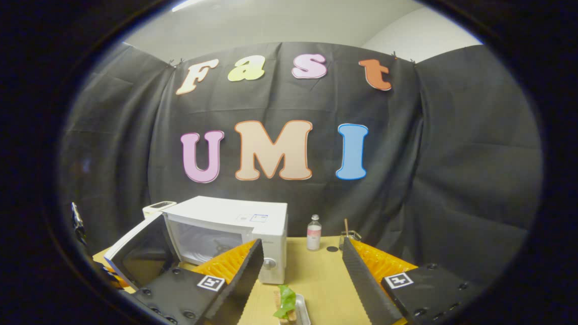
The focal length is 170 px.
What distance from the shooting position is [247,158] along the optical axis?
80.2cm

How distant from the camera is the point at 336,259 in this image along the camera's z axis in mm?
554

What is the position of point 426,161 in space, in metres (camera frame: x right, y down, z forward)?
(0.765, -0.022, 0.668)

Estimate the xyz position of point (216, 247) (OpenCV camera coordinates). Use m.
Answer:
(-0.293, 0.367, 0.505)

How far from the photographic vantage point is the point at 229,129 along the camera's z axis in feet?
2.630

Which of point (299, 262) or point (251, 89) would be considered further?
point (251, 89)

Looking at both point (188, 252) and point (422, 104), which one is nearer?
point (188, 252)

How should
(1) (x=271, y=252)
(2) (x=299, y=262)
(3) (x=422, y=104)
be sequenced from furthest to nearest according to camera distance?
(3) (x=422, y=104), (2) (x=299, y=262), (1) (x=271, y=252)

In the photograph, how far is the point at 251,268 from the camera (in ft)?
0.318

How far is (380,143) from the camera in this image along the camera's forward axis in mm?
791

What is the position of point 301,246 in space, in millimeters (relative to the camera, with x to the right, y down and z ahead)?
(56, 459, 688)

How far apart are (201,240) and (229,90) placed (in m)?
0.872

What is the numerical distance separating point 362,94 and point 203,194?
3.626 feet

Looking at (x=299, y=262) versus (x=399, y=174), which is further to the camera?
(x=399, y=174)

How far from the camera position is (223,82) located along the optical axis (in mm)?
812

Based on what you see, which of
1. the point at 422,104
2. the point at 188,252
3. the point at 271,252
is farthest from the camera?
the point at 422,104

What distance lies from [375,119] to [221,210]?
907 mm

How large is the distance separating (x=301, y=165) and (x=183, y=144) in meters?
0.703

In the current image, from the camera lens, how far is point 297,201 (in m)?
0.794

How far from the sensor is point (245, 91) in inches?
31.76

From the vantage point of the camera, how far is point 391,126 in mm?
778

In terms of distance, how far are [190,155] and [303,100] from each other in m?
0.712

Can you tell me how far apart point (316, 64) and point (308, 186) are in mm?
832
